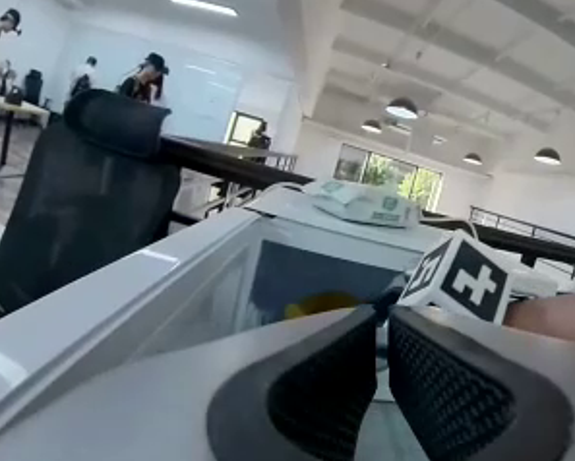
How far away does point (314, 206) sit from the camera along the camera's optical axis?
450 millimetres

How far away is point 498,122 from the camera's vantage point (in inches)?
189.81

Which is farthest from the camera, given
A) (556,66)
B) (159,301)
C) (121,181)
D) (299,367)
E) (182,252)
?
(556,66)

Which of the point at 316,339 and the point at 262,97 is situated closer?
the point at 316,339

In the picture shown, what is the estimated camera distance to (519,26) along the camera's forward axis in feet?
8.199

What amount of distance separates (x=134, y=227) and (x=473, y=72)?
5.724 m

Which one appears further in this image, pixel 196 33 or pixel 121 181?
pixel 196 33

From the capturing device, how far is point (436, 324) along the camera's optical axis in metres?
0.090

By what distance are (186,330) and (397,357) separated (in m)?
0.157

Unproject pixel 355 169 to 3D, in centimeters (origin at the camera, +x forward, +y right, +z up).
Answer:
(596.7, 139.4, 126.8)

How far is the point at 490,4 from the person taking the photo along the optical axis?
2.399m

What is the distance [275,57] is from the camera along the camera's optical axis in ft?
15.254

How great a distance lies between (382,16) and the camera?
3623mm

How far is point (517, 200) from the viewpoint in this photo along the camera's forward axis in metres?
4.798

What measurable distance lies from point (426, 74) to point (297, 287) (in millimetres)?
5717

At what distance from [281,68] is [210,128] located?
168.3 cm

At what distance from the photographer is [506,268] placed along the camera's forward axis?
0.671ft

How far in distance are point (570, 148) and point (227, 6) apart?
22.840 feet

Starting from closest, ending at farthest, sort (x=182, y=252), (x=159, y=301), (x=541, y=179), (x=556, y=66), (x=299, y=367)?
(x=299, y=367) → (x=159, y=301) → (x=182, y=252) → (x=556, y=66) → (x=541, y=179)

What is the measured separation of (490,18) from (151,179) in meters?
4.536

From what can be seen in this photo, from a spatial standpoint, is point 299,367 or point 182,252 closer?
point 299,367

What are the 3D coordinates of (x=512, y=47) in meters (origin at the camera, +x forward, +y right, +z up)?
(3.012, 3.360, 2.778)

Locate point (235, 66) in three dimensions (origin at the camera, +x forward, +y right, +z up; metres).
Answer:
(4.838, -1.069, 2.833)
